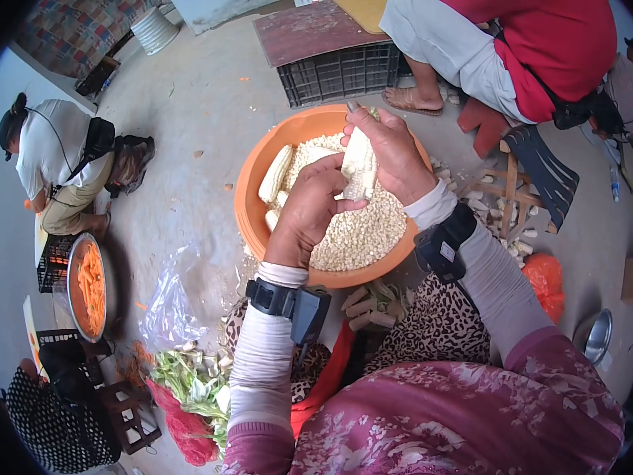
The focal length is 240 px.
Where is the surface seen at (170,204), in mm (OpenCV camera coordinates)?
(-624, -134, 892)

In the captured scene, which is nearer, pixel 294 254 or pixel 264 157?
pixel 294 254

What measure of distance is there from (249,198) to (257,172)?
8.1 cm

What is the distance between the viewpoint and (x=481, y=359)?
1.024 feet

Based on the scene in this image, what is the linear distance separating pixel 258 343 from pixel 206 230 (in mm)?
688

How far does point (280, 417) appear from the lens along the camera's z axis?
0.221 metres

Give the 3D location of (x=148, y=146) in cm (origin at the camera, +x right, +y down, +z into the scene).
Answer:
(-85.4, -44.4, 94.5)

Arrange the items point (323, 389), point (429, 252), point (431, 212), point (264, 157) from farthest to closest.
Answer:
point (264, 157)
point (323, 389)
point (431, 212)
point (429, 252)

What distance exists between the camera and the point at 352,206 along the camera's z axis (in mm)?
327

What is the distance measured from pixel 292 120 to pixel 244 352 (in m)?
0.610

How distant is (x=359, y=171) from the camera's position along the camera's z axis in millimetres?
292

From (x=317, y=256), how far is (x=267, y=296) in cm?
39.4

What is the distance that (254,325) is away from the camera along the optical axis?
0.266 m

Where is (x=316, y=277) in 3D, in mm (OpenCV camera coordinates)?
(0, 107, 649)

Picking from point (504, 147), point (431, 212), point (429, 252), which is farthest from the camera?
point (504, 147)

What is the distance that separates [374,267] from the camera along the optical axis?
0.609 m

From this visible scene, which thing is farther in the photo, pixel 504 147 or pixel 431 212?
pixel 504 147

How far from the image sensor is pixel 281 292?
0.267 meters

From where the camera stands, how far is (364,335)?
2.115ft

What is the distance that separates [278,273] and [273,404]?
6.20 inches

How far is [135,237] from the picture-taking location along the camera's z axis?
91.0 centimetres

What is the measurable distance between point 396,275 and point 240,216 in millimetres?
481

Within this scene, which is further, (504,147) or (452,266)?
(504,147)
